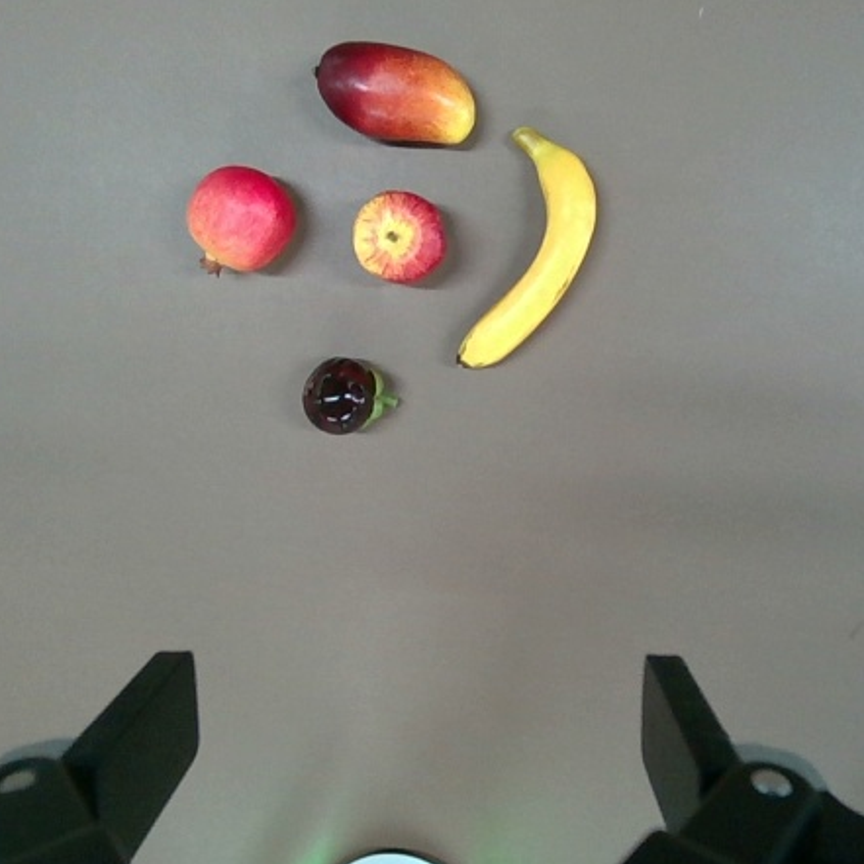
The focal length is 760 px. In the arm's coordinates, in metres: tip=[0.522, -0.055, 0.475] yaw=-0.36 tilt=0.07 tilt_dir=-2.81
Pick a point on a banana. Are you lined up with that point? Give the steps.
Banana: at (528, 302)
Going straight down, the gripper lands at: (486, 405)
Error right in the image ≈ 0.034 m
Error up in the image ≈ 0.085 m
Image right, in the arm's axes = (cos(yaw), sin(yaw)) = (cos(-0.36), sin(-0.36)) = (0.936, -0.352)
Image up, in the arm's axes = (-sin(yaw), cos(yaw)) = (0.352, 0.936)
Move = error right × image right + error up × image up = 0.034 × (0.936, -0.352) + 0.085 × (0.352, 0.936) = (0.062, 0.068) m
Goal = tip + move = (0.522, -0.055) + (0.062, 0.068) = (0.584, 0.013) m
Distance to move = √(0.062² + 0.068²) = 0.092 m
Lined up (within 0.02 m)? 0.092 ≥ 0.02, so no
